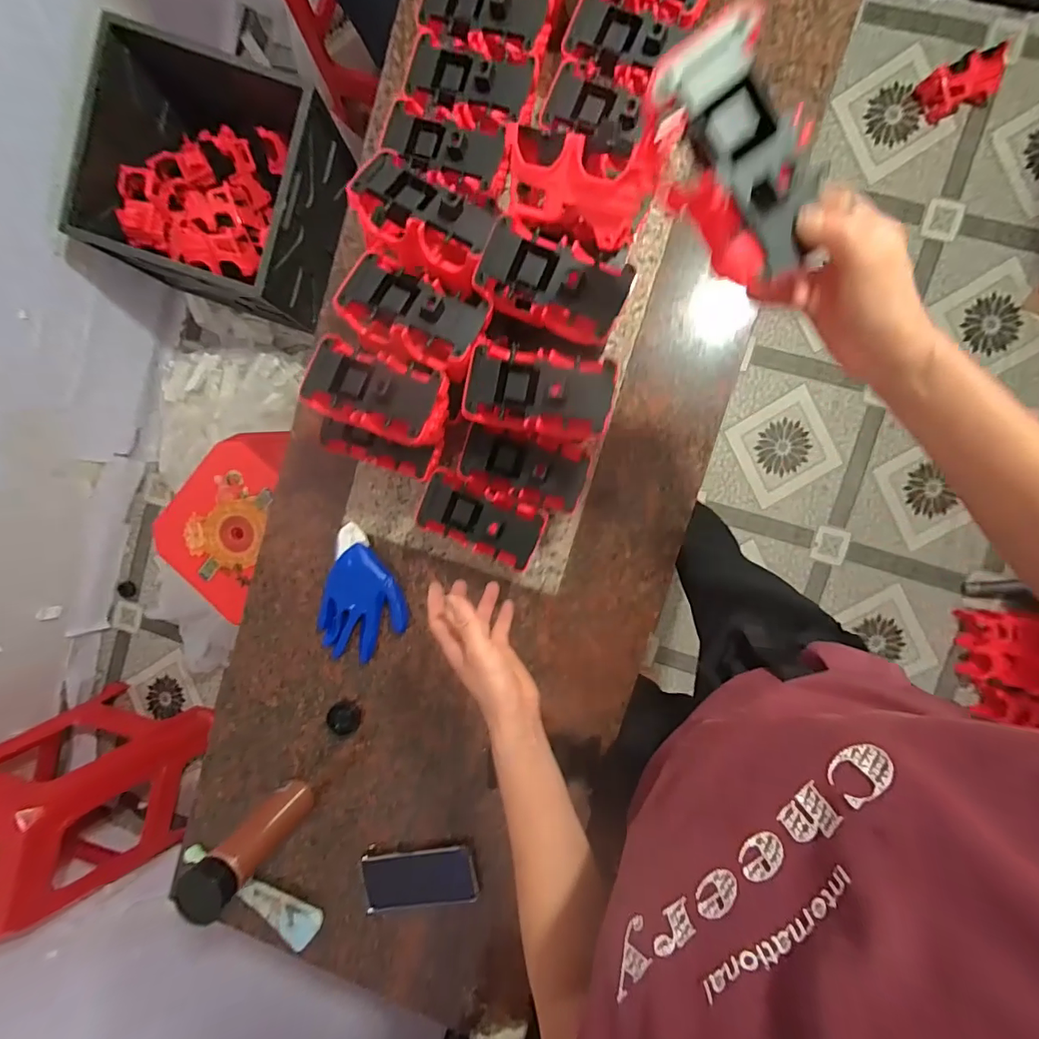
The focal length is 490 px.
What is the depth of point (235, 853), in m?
0.601
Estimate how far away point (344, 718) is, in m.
0.709
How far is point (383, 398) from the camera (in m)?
0.502
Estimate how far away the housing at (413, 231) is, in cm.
52.8
